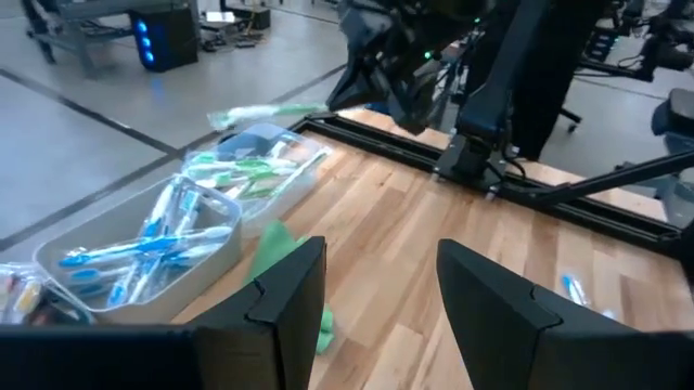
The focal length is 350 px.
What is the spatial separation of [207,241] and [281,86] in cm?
301.5

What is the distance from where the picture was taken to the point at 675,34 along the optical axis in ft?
4.881

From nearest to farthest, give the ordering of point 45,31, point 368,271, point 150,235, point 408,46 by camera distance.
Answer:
point 408,46 → point 150,235 → point 368,271 → point 45,31

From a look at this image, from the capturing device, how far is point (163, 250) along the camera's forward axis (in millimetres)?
423

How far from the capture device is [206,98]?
9.579 feet

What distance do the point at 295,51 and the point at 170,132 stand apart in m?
2.133

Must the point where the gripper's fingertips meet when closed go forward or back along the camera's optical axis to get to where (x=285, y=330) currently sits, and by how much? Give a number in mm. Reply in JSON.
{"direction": "back", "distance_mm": 45}

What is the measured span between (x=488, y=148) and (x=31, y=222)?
206.2 cm

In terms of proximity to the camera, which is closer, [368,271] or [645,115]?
[368,271]

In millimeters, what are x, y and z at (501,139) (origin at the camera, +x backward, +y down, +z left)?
(-615, -103, -268)

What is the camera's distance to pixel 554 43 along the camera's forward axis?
107.1 cm

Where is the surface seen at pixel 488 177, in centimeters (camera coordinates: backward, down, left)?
(-67.8, -4.0, -27.0)

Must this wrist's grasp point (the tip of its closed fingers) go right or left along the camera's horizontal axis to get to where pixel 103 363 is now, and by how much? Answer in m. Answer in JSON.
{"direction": "left", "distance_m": 0.035}

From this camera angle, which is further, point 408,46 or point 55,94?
point 55,94

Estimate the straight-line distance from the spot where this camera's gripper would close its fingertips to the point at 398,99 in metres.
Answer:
0.297

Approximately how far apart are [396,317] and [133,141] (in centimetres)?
244.5

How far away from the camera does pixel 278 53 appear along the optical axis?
393.5cm

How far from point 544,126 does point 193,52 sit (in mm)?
3395

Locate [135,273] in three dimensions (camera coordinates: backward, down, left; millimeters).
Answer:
(-407, 88, 250)

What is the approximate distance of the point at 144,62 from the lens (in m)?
3.267

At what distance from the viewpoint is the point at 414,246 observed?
0.551 meters

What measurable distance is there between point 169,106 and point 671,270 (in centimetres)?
302.7

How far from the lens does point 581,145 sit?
2729mm

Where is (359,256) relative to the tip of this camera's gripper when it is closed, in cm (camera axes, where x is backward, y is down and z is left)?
(-41.5, 6.8, -0.5)

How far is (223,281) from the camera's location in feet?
1.526

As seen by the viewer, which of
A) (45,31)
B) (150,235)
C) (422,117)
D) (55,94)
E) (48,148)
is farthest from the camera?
(45,31)

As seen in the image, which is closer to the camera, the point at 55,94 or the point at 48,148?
the point at 48,148
